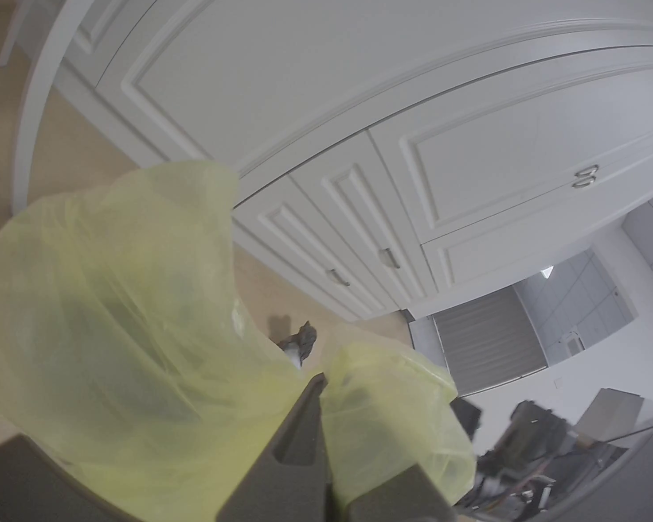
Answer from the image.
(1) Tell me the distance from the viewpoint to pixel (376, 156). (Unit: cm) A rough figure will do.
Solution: ~43 cm
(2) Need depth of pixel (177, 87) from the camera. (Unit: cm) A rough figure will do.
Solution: ~30 cm
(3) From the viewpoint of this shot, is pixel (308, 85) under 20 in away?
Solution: yes
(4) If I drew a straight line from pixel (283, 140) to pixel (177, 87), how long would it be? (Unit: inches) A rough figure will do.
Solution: ~9 in
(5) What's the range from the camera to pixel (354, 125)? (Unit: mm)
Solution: ~383 mm
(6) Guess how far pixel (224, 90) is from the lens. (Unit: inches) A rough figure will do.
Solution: ~12 in
